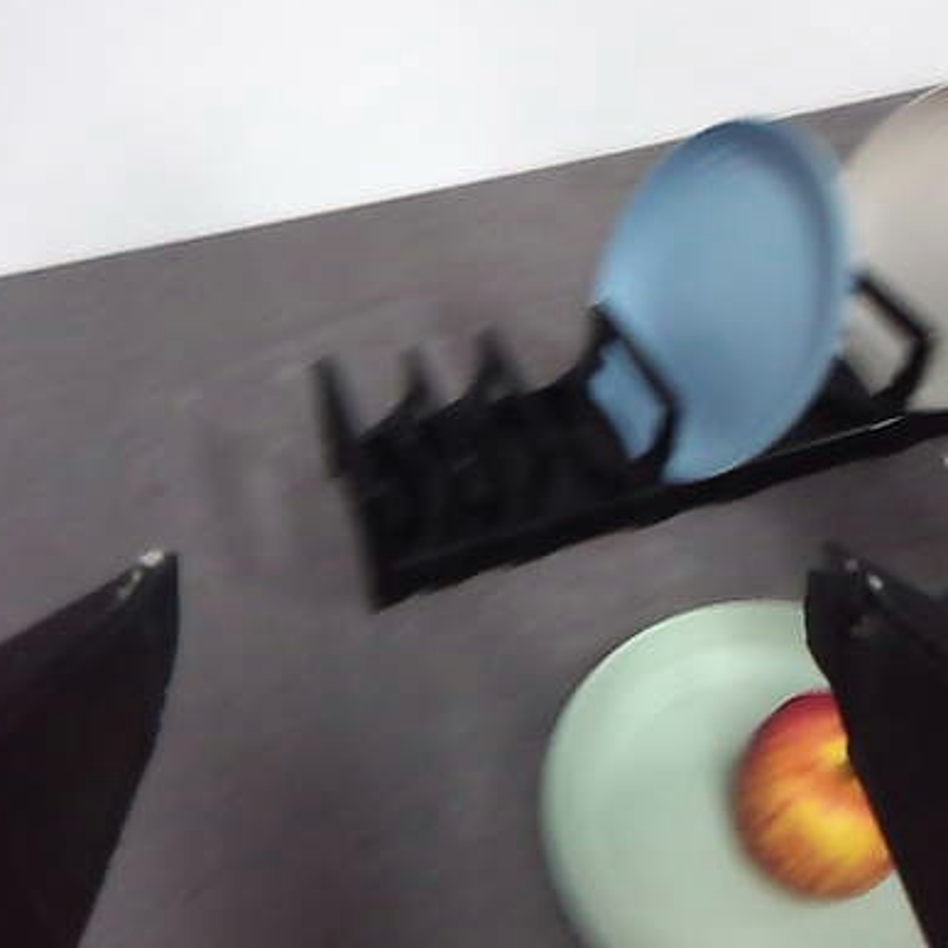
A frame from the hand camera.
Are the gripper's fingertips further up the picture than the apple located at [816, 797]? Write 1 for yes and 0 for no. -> 1
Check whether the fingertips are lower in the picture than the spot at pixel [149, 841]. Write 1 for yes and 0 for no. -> 0
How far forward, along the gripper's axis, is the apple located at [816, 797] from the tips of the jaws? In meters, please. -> 0.233 m
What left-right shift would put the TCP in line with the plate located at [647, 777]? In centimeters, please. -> Right 6.6 cm
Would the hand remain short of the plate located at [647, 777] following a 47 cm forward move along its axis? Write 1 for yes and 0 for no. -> 0
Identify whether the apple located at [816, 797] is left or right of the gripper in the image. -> Right
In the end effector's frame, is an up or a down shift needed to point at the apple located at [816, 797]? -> Down
